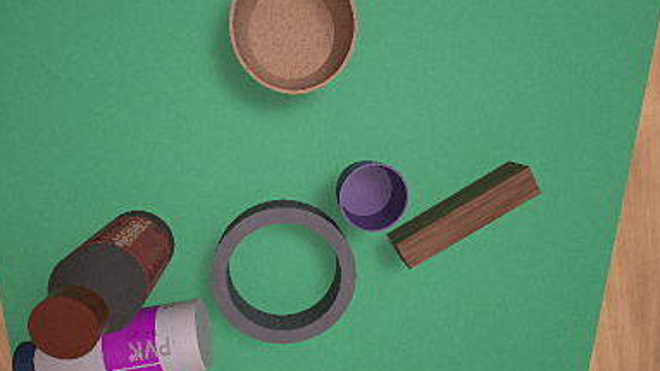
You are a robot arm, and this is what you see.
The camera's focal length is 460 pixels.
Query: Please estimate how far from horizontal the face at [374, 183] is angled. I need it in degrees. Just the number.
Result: 0
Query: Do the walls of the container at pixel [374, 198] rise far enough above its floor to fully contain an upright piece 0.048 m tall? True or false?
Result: False
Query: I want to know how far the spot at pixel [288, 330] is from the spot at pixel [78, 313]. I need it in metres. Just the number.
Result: 0.150
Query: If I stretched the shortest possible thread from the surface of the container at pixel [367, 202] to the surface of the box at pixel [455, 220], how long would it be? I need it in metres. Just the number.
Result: 0.016
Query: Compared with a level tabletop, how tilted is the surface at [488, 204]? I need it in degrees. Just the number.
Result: 1
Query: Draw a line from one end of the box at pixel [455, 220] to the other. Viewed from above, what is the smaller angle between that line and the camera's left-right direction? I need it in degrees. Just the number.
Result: 31
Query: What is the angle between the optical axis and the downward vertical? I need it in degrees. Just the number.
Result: 13
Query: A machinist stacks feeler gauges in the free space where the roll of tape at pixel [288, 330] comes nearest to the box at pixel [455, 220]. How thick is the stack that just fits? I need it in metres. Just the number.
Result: 0.028
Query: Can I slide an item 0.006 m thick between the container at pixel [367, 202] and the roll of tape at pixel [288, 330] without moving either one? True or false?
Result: True
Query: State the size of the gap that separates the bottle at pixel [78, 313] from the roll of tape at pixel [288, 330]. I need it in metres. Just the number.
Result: 0.028
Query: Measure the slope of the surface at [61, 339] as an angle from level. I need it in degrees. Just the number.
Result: 0
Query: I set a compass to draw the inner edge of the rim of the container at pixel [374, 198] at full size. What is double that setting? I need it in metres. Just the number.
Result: 0.040
